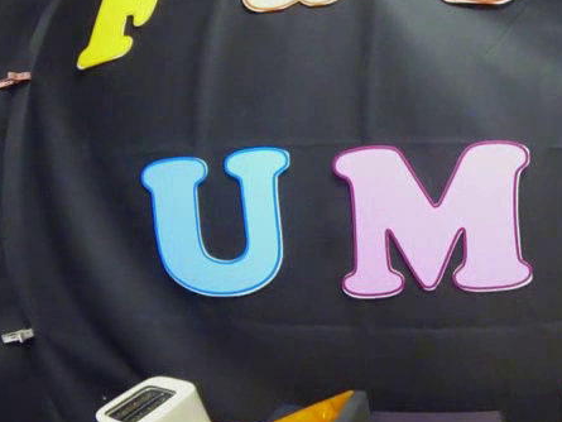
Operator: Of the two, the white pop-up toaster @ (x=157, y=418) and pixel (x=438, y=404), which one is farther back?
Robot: Pixel (x=438, y=404).
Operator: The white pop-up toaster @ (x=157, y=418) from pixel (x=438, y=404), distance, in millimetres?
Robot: Approximately 572mm.
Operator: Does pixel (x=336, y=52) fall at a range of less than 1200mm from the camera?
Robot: Yes.
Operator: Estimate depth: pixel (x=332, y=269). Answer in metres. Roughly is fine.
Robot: Approximately 0.80m.
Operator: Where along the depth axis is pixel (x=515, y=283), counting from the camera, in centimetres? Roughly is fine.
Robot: Approximately 69cm.
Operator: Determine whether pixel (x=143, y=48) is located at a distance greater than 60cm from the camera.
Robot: Yes.
